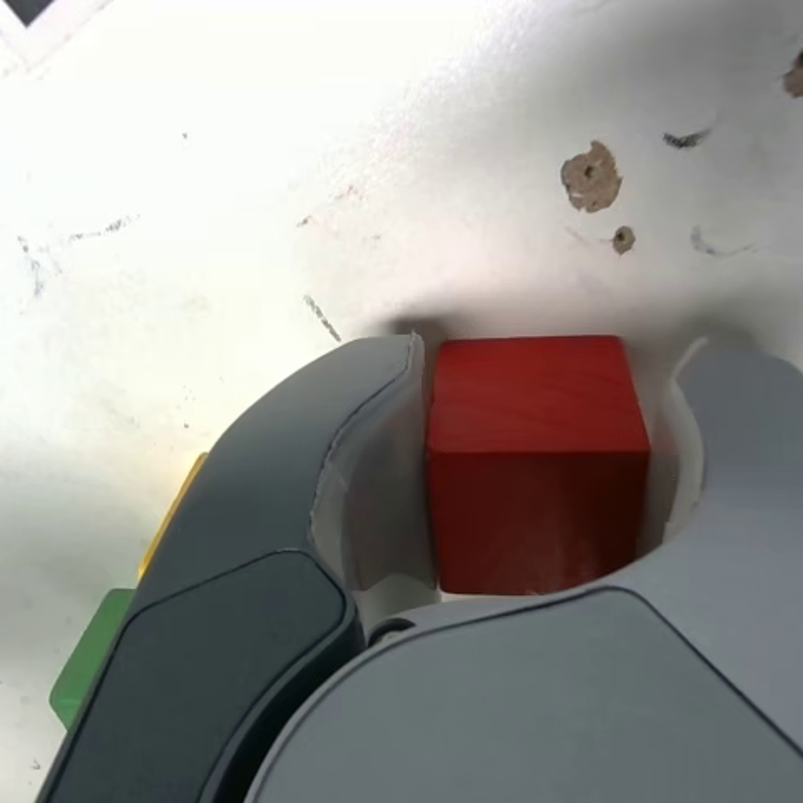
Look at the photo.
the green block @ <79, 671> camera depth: 19.2 cm.
